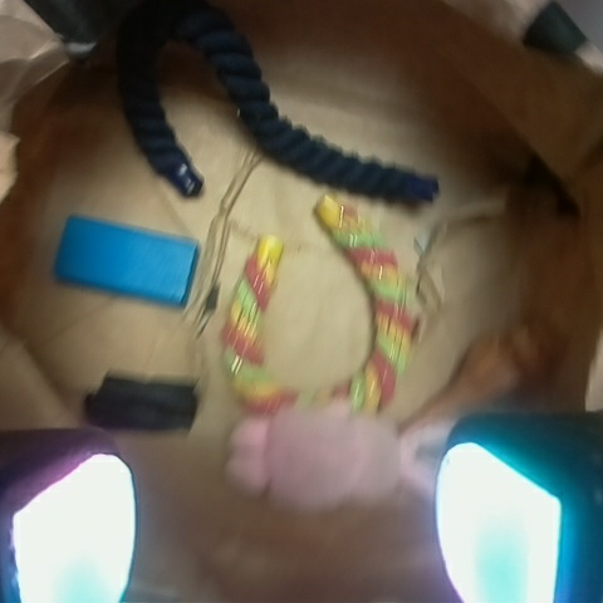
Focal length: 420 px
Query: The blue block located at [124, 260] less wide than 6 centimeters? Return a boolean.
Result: True
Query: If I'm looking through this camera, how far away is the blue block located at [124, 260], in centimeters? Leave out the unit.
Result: 19.1
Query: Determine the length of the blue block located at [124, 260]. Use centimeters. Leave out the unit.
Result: 6.3
